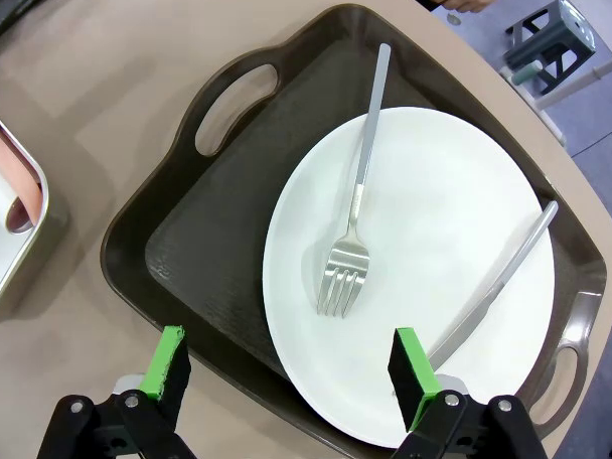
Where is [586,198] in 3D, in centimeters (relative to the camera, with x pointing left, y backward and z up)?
(-31.5, -32.5, 3.5)

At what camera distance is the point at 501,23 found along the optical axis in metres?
1.541

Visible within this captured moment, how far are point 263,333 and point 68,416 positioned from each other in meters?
0.169

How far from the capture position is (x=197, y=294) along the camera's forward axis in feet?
0.765

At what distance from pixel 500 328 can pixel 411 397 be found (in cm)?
20.2

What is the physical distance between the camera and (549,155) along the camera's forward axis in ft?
1.040

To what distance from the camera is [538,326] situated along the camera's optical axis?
0.867 ft

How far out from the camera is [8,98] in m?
0.216

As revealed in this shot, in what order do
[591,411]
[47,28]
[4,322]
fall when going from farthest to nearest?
[591,411] → [47,28] → [4,322]

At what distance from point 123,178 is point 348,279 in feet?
0.558

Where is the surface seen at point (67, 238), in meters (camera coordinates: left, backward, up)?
(0.166, -0.218, -0.006)

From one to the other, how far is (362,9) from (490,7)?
1.894 m

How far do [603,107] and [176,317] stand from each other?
2.480 metres

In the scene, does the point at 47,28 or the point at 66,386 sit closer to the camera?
the point at 66,386

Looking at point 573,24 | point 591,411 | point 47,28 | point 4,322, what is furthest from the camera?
point 591,411

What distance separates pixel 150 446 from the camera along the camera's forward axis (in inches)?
2.73

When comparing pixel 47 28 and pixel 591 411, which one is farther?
pixel 591 411

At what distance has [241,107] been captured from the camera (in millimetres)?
255

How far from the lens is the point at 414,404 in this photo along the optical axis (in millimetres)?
101

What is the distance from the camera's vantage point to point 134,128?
0.237 metres

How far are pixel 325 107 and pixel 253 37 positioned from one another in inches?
3.28

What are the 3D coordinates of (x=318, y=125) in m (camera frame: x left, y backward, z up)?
(-0.009, -0.266, 0.078)
